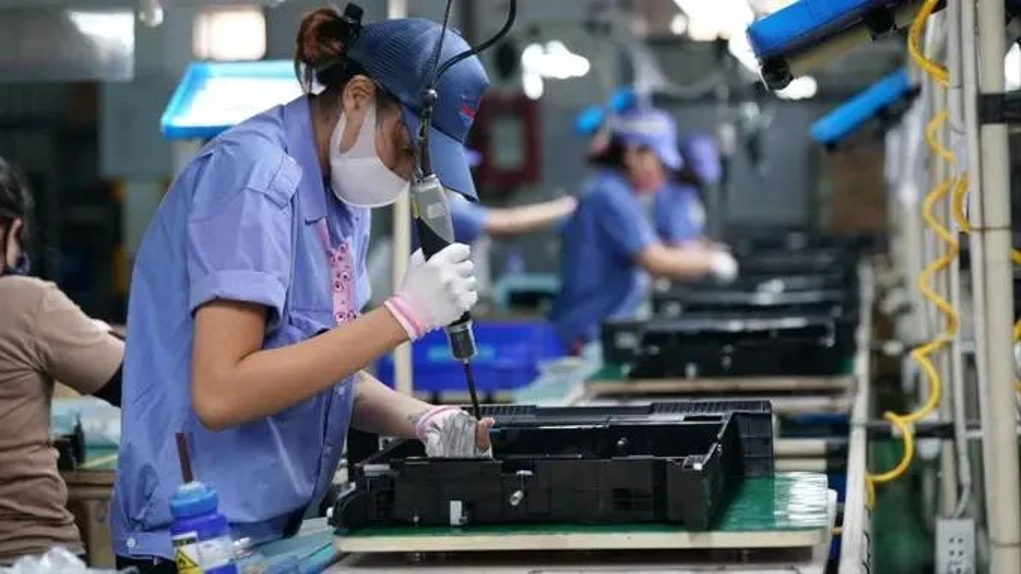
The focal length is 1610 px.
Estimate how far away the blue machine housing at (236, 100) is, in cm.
401.2
